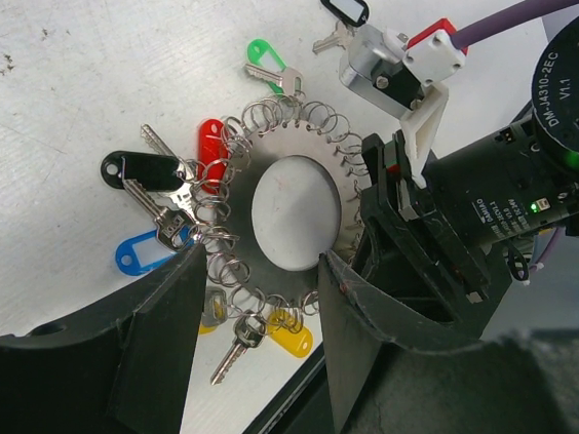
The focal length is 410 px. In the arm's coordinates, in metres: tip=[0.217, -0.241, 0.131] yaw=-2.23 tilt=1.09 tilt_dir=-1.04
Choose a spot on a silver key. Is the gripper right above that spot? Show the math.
Silver key: at (288, 79)
Going straight down, the gripper lands at: (158, 249)
Error right in the picture ≈ 0.091 m
Error up in the picture ≈ 0.125 m
Picture right, in the arm's axes = (cos(yaw), sin(yaw)) = (cos(-2.23), sin(-2.23)) = (-0.612, -0.790)
Picture up, in the arm's axes = (-sin(yaw), cos(yaw)) = (0.790, -0.612)
Move = error right × picture right + error up × picture up = 0.091 × (-0.612, -0.790) + 0.125 × (0.790, -0.612) = (0.043, -0.148) m
Goal = tip + move = (0.217, -0.241) + (0.043, -0.148) = (0.260, -0.389) m
Distance to move = √(0.043² + (-0.148)²) = 0.154 m
Lined up (within 0.02 m)? 0.154 ≥ 0.02, so no
